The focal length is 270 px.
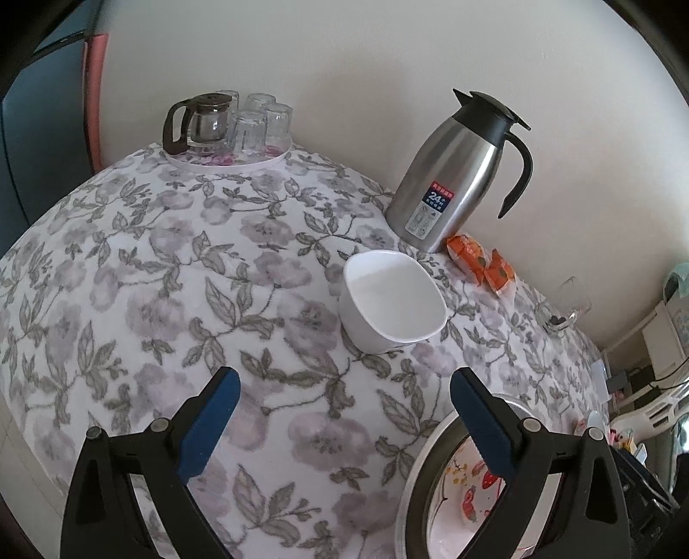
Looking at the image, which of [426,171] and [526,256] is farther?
[526,256]

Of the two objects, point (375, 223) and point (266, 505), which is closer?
point (266, 505)

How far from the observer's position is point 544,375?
0.35m

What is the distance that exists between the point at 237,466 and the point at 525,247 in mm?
649

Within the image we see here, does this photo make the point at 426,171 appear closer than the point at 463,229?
Yes

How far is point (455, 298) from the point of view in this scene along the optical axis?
0.37 meters

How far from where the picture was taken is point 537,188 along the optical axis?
1.322 feet

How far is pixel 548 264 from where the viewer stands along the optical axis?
1.610 feet

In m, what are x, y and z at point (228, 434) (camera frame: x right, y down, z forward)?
(-0.098, 0.118, 0.188)

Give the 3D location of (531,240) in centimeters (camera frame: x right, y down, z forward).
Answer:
(42.4, -12.6, 47.9)

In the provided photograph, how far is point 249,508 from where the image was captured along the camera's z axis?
155 mm

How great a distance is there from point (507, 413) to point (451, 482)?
17.4cm

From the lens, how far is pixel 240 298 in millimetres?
266

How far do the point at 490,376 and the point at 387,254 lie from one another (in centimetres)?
22.4

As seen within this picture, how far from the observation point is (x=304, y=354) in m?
0.26

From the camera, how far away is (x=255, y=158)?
1.360 feet

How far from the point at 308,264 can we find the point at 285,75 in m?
0.47

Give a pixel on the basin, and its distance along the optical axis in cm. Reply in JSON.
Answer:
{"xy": [414, 473], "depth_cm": 16.0}

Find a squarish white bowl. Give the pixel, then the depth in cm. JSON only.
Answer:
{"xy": [390, 299], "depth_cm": 32.0}
